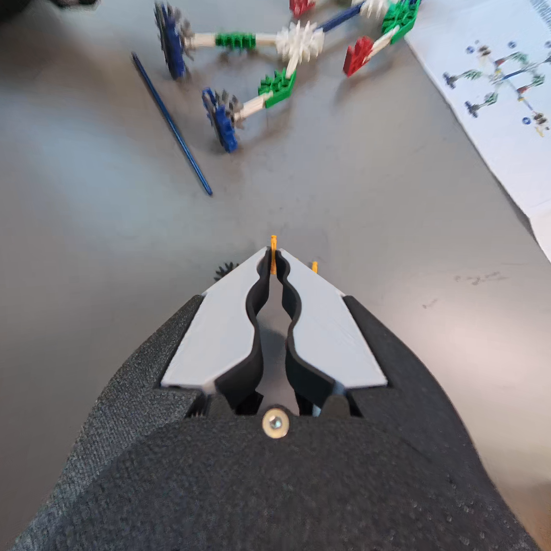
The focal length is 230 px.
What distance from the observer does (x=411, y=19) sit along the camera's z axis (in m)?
0.179

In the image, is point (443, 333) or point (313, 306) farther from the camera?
point (443, 333)

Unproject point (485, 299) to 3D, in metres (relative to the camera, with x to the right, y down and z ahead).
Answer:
(0.148, 0.017, 0.163)

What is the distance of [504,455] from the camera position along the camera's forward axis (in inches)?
5.70

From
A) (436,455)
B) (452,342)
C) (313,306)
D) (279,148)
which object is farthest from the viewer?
(279,148)

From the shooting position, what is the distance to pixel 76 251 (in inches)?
6.47

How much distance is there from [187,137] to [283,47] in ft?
0.337

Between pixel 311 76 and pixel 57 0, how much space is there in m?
0.184

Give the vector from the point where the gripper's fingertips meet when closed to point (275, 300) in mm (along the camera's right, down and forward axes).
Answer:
(0, 32, 9)

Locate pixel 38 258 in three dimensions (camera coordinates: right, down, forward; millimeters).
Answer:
(-167, -12, 163)

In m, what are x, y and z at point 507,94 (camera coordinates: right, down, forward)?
(0.192, -0.150, 0.192)

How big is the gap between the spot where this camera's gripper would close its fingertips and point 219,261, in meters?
0.043

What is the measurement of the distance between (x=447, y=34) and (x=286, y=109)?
15.9 cm

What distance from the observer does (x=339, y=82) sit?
0.191 metres

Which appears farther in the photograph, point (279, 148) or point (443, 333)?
point (279, 148)

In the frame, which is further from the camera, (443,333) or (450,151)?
(450,151)

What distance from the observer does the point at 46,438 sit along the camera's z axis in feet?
0.470

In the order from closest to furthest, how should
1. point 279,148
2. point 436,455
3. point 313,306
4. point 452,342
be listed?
point 436,455
point 313,306
point 452,342
point 279,148

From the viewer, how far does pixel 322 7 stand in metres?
0.203

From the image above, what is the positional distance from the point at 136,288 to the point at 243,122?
0.151m

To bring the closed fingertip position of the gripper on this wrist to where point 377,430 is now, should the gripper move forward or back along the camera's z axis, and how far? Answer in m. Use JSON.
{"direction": "back", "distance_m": 0.102}

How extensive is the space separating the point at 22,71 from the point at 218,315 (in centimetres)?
27.6

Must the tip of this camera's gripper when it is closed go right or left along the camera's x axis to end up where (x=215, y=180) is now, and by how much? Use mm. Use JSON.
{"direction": "left", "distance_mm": 46}

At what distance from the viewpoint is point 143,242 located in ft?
0.547

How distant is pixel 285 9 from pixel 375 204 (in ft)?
0.634

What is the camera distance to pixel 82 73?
188 mm

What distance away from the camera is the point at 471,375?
0.154m
